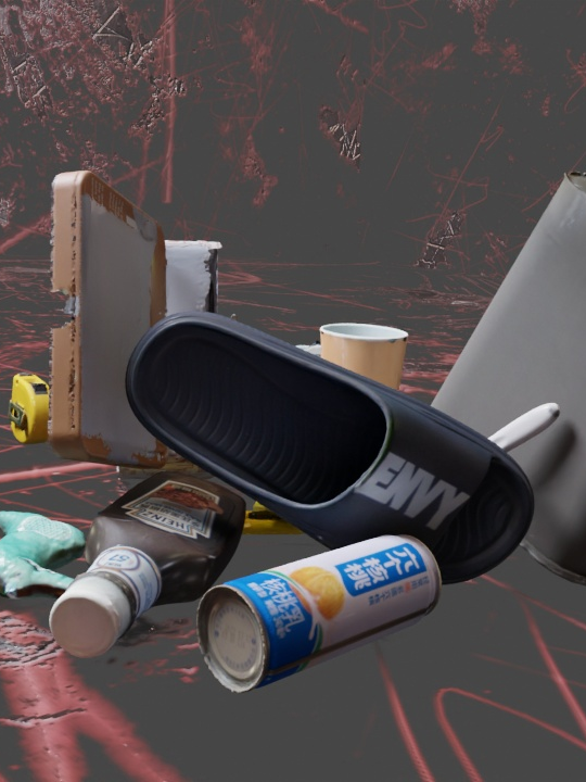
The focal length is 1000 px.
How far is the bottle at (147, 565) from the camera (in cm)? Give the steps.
Opposite edges: (53, 636), (243, 498)
Actual span ≈ 13.7 cm
Span in the image = √((243 - 53)² + (636 - 498)²) = 235 px
Depth = focal length · actual span / span in the image = 1000 · 13.7 / 235 = 58.3 cm
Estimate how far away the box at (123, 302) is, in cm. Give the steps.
Opposite edges: (98, 175), (94, 463)
Actual span ≈ 20.6 cm
Span in the image = √((98 - 94)² + (463 - 175)²) = 288 px
Depth = focal length · actual span / span in the image = 1000 · 20.6 / 288 = 71.5 cm
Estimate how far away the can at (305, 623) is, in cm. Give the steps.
Opposite edges: (200, 648), (439, 569)
Actual span ≈ 13.3 cm
Span in the image = √((439 - 200)² + (648 - 569)²) = 252 px
Depth = focal length · actual span / span in the image = 1000 · 13.3 / 252 = 52.8 cm
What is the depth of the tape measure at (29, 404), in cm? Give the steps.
Opposite edges: (28, 373), (28, 444)
Actual span ≈ 6.3 cm
Span in the image = 444 - 373 = 71 px
Depth = focal length · actual span / span in the image = 1000 · 6.3 / 71 = 88.7 cm
